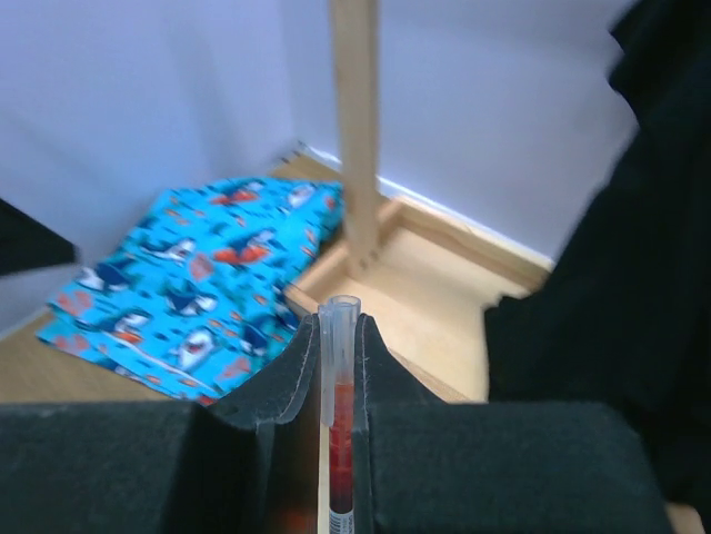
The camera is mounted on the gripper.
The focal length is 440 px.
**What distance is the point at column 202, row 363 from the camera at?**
Approximately 51 centimetres.

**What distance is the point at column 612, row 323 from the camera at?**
Approximately 36 centimetres.

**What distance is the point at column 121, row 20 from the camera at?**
Approximately 53 centimetres.

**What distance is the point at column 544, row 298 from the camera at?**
Approximately 40 centimetres.

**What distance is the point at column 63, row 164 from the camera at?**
Approximately 55 centimetres.

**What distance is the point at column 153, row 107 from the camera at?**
Approximately 61 centimetres.

